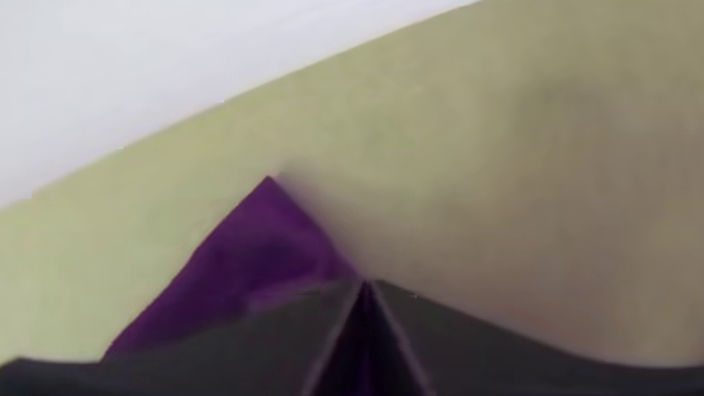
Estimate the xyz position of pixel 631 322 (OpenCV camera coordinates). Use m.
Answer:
(0.078, 0.036, 0.127)

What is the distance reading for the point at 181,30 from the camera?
268 mm

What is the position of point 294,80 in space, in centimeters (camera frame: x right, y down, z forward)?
(-2.0, -3.9, 17.0)

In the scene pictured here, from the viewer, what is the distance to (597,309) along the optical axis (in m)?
0.131

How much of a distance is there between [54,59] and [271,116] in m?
0.191

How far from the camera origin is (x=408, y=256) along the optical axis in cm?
14.9

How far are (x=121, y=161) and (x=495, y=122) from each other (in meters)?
0.137

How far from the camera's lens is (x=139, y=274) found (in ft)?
0.570

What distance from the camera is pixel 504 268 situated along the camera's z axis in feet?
0.461

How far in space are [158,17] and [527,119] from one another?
0.690ft

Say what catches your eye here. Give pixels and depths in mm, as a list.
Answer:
- t-shirt (256, 249): 152 mm

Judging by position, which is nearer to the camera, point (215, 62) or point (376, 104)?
point (376, 104)

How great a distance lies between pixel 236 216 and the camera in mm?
157

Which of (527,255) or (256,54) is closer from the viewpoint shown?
(527,255)

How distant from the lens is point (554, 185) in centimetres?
14.0

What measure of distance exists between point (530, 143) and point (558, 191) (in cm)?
1.7

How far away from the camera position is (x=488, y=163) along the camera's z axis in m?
0.147

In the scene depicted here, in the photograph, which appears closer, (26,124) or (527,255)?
(527,255)
